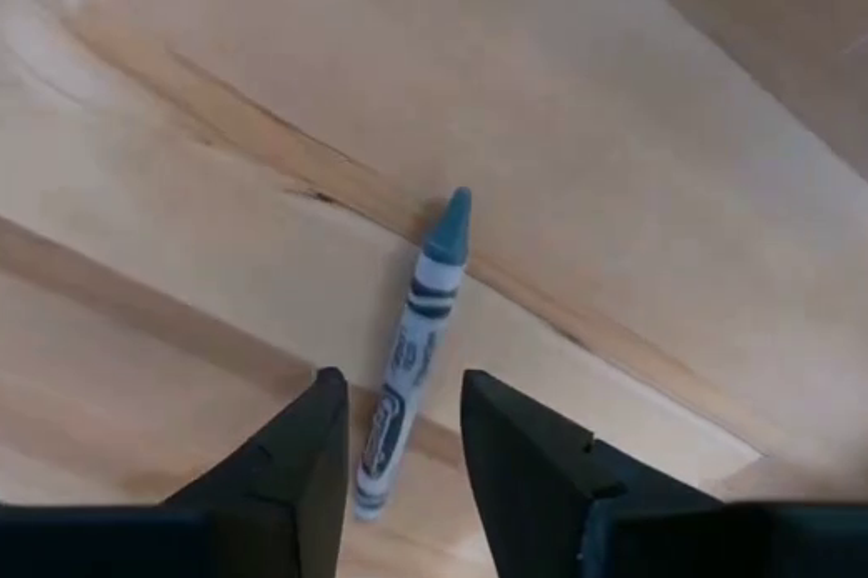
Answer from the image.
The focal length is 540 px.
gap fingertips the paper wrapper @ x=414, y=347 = 0.4 inches
